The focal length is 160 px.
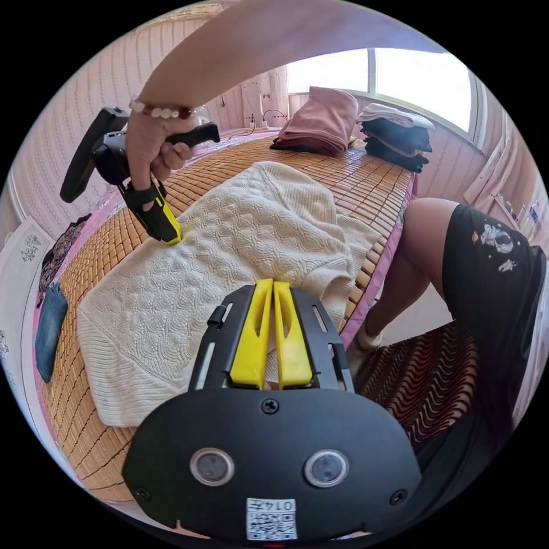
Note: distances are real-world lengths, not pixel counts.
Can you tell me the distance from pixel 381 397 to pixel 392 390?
0.038 m

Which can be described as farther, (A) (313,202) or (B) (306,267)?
(A) (313,202)

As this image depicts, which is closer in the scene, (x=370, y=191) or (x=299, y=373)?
(x=299, y=373)

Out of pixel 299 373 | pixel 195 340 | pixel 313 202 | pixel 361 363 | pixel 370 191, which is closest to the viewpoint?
pixel 299 373

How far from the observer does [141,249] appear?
0.620 feet

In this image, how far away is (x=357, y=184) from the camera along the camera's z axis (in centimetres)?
32.0

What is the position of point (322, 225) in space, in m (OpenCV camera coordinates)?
(0.062, -0.075, 0.209)

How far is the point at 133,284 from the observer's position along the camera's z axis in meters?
0.162

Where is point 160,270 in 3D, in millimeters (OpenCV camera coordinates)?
(-152, -13, 178)

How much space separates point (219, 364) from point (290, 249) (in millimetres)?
142

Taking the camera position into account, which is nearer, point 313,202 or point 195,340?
point 195,340

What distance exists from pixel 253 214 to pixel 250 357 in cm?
18.3

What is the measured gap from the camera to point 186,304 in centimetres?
16.4

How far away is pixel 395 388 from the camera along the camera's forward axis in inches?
10.18

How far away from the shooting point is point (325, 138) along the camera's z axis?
0.383 meters

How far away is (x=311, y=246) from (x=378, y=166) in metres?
0.531

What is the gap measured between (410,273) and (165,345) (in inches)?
19.27

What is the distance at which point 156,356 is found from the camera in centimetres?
13.2

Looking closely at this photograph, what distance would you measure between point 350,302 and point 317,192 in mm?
192

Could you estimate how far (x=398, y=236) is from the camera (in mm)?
267

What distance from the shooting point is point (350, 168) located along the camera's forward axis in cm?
37.8

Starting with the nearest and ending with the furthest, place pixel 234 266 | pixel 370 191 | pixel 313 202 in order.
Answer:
pixel 234 266 → pixel 313 202 → pixel 370 191

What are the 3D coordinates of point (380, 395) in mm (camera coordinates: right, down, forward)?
(261, 293, 295)
